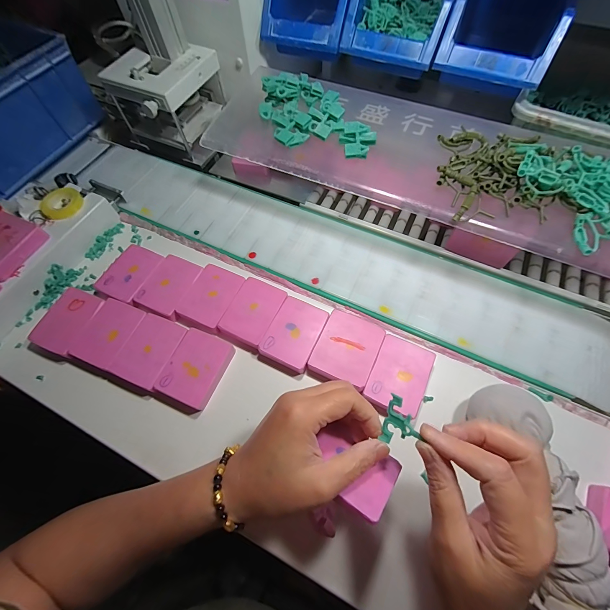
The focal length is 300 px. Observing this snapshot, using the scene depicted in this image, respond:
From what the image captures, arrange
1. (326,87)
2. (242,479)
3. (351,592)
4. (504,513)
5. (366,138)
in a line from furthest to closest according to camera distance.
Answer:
1. (326,87)
2. (366,138)
3. (351,592)
4. (242,479)
5. (504,513)

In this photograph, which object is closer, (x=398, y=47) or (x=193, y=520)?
(x=193, y=520)

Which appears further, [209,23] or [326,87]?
[209,23]

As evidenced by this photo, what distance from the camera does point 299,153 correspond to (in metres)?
0.37

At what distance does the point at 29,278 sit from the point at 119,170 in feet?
0.74

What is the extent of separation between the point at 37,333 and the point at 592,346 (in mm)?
654

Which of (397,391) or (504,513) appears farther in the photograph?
(397,391)

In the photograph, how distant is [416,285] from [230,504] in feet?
1.01

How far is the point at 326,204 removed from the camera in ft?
1.54

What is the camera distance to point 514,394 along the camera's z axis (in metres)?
0.27

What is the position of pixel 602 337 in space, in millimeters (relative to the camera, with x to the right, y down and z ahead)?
(349, 38, 351)

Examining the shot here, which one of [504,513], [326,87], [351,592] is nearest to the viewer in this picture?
[504,513]

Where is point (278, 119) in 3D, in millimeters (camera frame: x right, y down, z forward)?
(-33, -233, 375)

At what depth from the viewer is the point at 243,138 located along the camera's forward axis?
0.52 meters

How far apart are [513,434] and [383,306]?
0.663 feet

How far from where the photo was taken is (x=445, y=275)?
388 mm

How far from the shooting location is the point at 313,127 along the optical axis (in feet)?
1.21

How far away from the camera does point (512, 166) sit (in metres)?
0.31

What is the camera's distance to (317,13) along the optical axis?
20.25 inches

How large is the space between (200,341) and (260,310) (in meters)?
0.08

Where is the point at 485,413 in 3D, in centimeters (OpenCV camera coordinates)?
(16.8, 10.2, 27.8)

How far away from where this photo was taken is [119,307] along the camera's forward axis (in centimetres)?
36.6

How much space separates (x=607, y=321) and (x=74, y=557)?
587 mm
